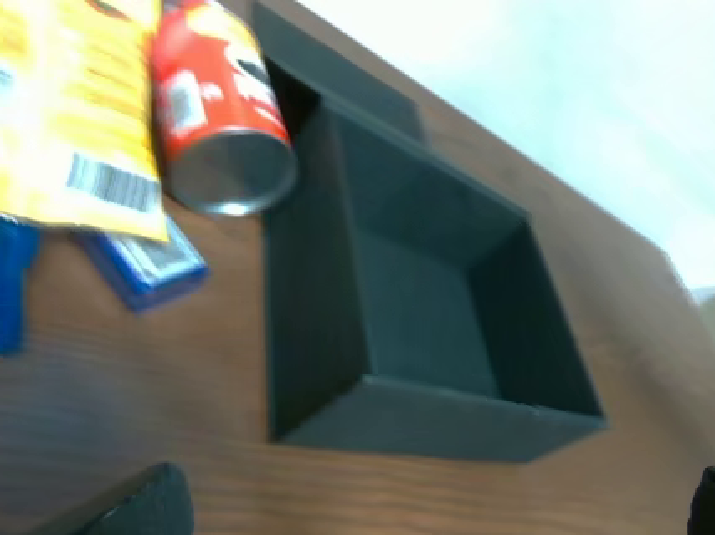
Find: distance between gripper tips and the small blue box seen at (154, 270).
a: 11.4 cm
b: 20.5 cm
b
Find: distance between gripper tips and the yellow packet.
a: 15.2 cm
b: 22.2 cm
b
